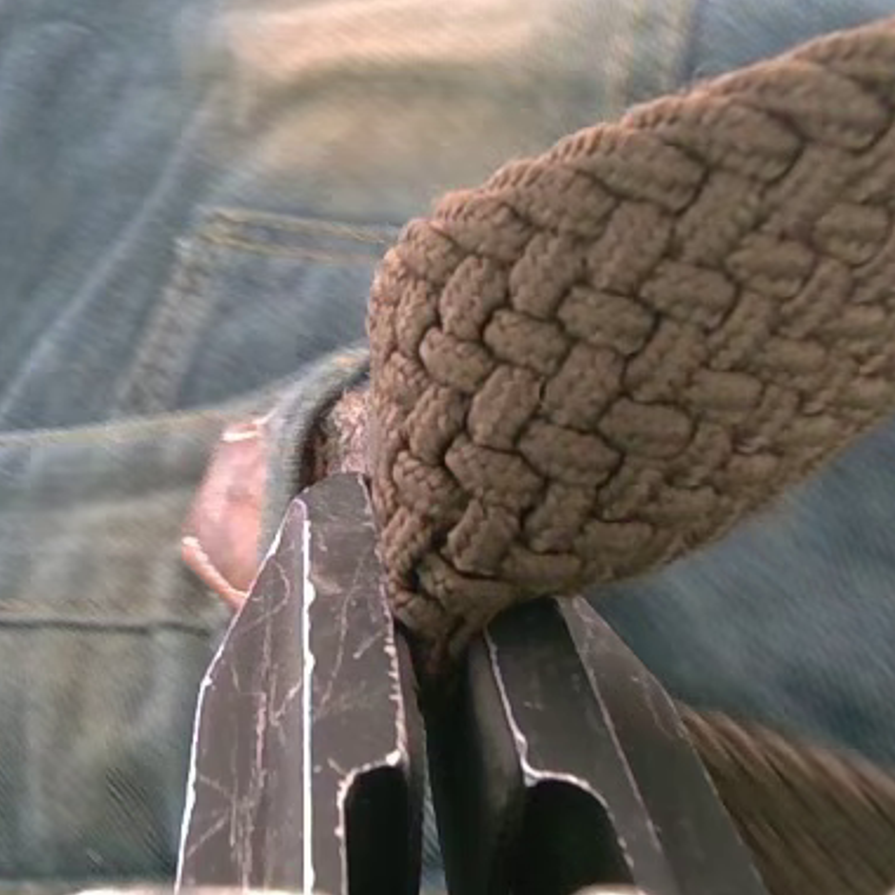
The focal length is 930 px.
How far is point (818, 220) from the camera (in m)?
0.058
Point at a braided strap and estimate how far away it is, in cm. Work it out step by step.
Pixel: (627, 337)
Opposite edges: (660, 102), (817, 463)
Apparent size = sqrt((817 - 660)**2 + (463 - 102)**2) = 394 px
Actual size ~ 2.7 cm
Depth = focal length * actual size / apparent size = 930 * 2.7 / 394 = 6.4 cm
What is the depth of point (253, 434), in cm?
16.2
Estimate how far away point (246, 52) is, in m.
0.216
